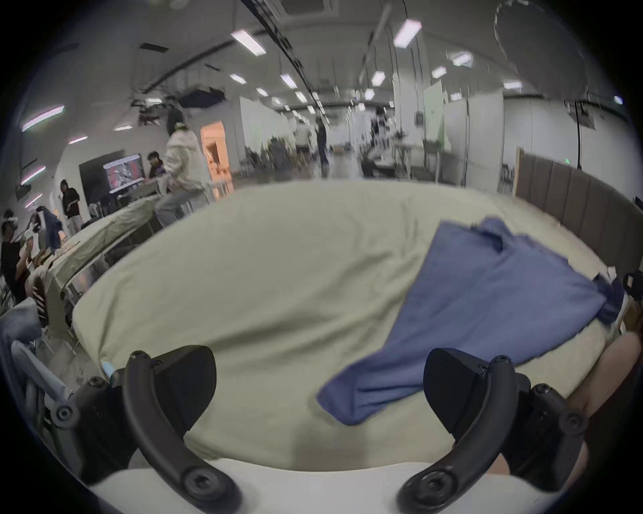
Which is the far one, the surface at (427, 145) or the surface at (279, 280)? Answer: the surface at (427, 145)
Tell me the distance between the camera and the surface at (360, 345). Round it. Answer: 18 cm
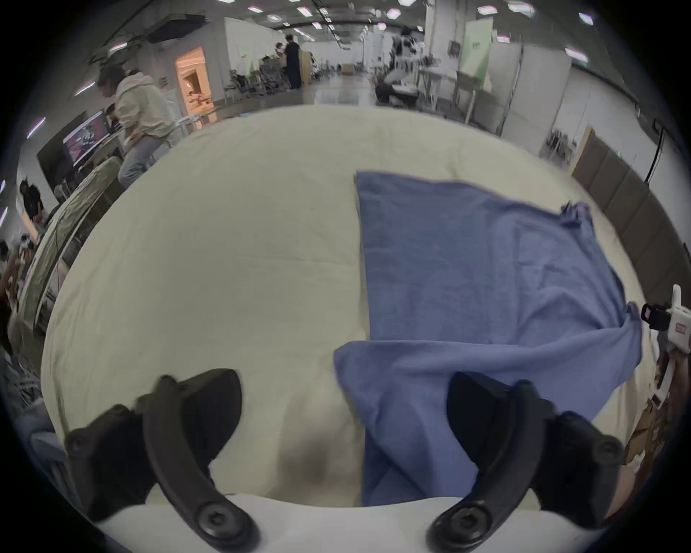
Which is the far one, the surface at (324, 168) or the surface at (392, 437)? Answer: the surface at (324, 168)
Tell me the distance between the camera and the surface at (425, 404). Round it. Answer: 10 cm
